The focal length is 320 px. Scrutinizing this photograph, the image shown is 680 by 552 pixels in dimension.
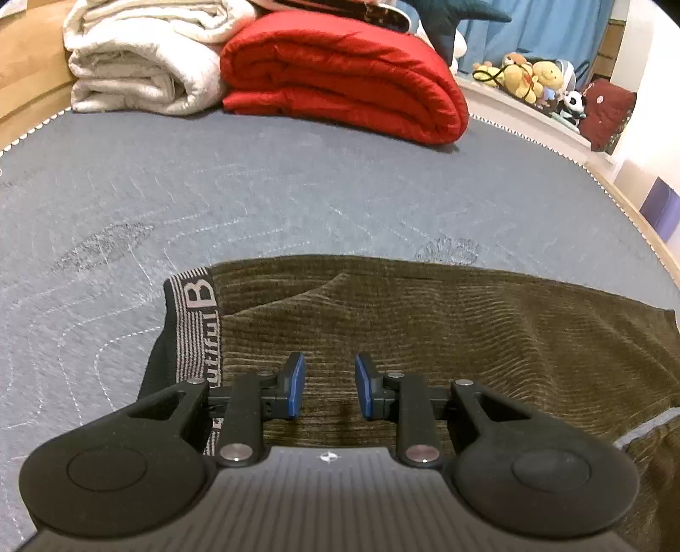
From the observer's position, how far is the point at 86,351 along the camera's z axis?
21.4 centimetres

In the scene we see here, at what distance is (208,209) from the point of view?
0.377 meters

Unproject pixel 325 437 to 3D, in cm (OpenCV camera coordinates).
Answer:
(-0.6, 10.1, 19.8)

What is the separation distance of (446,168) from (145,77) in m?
0.757

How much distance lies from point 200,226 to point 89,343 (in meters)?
0.190

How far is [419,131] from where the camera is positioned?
2.120 ft

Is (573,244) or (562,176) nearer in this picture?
(573,244)

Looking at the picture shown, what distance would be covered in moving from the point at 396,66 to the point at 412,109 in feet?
0.366

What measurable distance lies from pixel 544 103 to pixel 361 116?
1105mm

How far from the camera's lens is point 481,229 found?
0.458 metres

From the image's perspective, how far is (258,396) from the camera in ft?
0.300

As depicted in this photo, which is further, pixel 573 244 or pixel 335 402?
pixel 573 244

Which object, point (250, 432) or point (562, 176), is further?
point (562, 176)

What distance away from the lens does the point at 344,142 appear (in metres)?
0.599

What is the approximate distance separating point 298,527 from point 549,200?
2.762ft

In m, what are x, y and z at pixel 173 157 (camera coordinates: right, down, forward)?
(-0.276, -0.222, 0.462)

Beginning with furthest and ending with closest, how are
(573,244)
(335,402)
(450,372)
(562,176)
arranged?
1. (562,176)
2. (573,244)
3. (450,372)
4. (335,402)

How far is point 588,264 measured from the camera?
0.467m

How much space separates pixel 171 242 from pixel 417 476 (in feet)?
1.143

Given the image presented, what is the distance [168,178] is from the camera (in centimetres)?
41.6

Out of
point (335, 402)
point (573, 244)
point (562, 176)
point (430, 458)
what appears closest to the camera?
point (430, 458)

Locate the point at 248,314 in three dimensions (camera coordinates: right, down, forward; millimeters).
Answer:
(-67, 21, 242)

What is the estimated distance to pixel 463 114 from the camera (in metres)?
0.609
